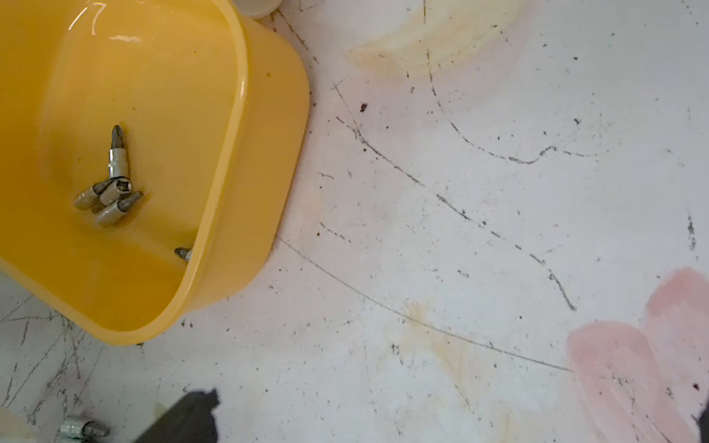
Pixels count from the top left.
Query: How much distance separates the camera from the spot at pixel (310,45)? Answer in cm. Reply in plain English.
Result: 29.3 centimetres from the camera.
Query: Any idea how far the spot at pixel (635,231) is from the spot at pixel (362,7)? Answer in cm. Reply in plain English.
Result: Roughly 17.7 centimetres.
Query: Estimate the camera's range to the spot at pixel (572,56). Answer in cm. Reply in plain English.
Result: Depth: 21.5 centimetres.
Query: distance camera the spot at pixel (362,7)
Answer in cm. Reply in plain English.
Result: 27.4 centimetres.
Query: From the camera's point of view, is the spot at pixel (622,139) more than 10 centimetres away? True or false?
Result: True
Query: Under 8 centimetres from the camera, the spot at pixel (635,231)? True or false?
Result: False
